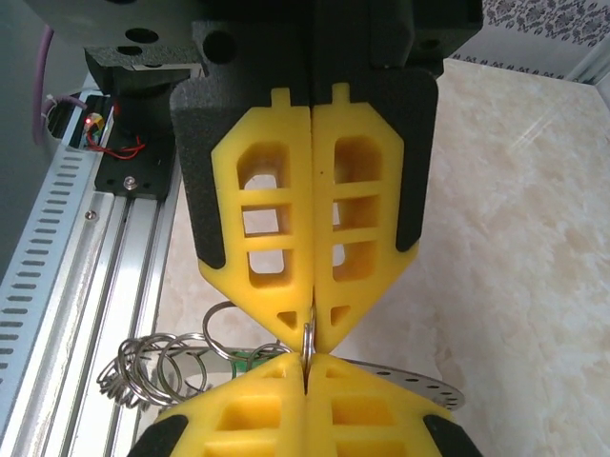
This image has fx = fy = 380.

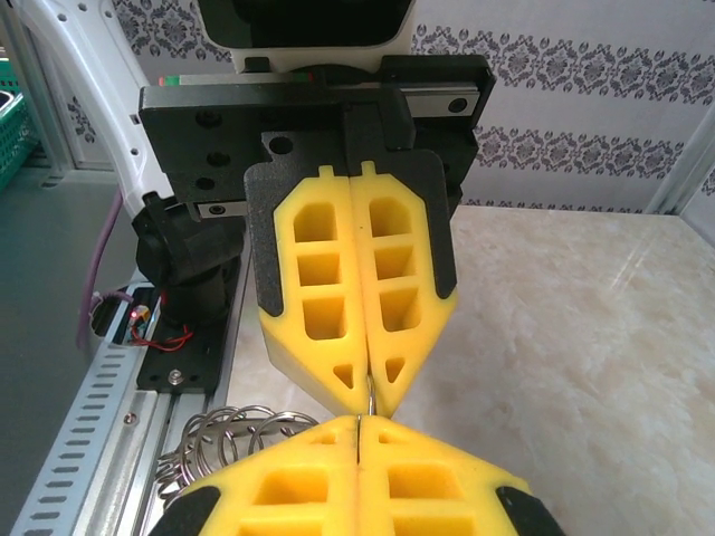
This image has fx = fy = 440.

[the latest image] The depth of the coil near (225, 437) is 36.1 cm.
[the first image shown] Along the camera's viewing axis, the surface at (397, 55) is 7.1 cm out.
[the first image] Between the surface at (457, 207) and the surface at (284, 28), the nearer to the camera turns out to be the surface at (284, 28).
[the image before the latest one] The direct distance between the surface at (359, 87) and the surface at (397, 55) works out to 0.9 cm.
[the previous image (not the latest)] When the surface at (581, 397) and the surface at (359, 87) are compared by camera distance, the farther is the surface at (581, 397).
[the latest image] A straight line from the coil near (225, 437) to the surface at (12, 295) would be 29.5 cm long.
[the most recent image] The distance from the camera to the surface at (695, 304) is 57.2 cm.
